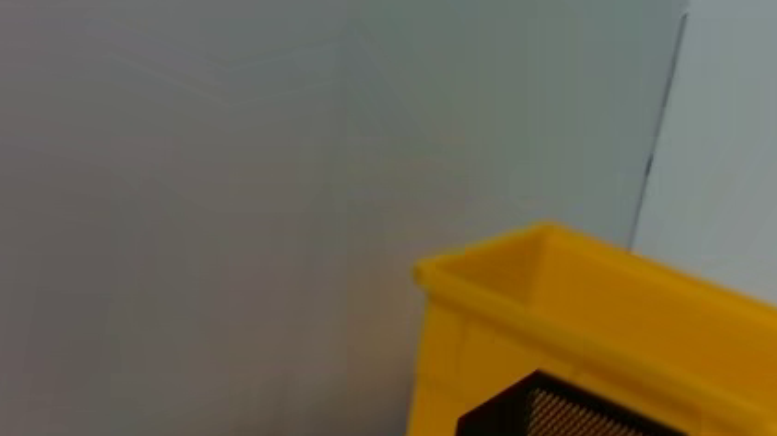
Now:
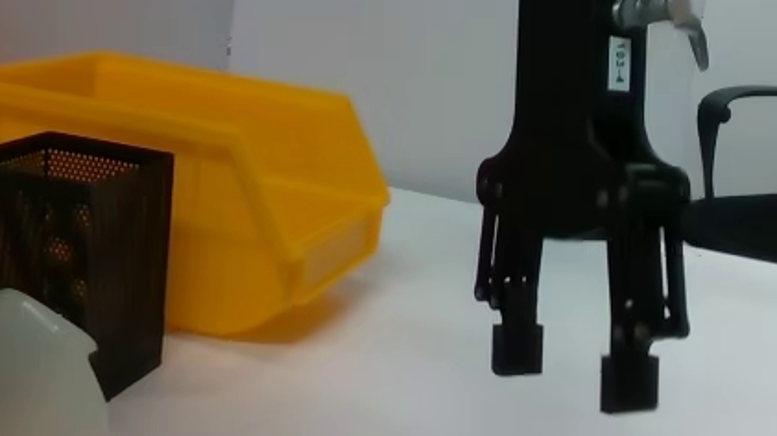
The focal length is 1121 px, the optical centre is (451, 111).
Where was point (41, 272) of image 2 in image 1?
out of view
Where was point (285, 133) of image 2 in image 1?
[760, 361]
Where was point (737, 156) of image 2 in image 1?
out of view
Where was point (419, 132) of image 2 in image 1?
out of view
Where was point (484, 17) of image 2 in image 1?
out of view
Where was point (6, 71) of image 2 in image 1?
[469, 255]
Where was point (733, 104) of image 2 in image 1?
out of view
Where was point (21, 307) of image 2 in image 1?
out of view
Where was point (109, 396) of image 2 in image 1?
out of view
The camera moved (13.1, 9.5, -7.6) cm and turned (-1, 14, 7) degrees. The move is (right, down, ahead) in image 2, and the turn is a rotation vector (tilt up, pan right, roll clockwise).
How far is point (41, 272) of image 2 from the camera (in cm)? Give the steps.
Same point in image 1: out of view, so can't triangulate
Depth ≈ 49.3 cm
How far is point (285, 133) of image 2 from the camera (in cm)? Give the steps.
Same point in image 1: (760, 361)
Lens distortion: small
Corrected for the turn = (760, 361) rotated by (1, -14, -7) degrees = (504, 310)
Parallax in x = 504 - 285 = 219 px
Pixels from centre = 504 - 451 = 53 px
Depth = (focal length × move right - pixels from centre × move ahead) / parallax = (1121 × 13.1 - 53 × (-7.6)) / 219 = (14685.1 - (-402.8)) / 219 = 15087.9 / 219 = 68.9 cm
